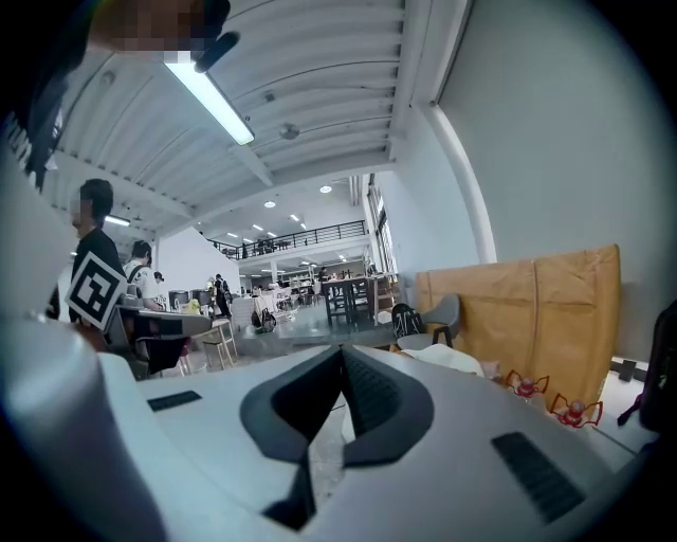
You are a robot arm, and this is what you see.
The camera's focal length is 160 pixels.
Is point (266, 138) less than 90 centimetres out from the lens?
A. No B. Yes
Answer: A.
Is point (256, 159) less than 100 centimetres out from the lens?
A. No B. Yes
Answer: A.
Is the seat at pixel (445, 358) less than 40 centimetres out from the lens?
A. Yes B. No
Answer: B.
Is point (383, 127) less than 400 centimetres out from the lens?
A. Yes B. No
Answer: A.
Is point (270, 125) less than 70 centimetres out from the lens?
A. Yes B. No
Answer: B.
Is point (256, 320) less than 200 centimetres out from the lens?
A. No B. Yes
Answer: A.
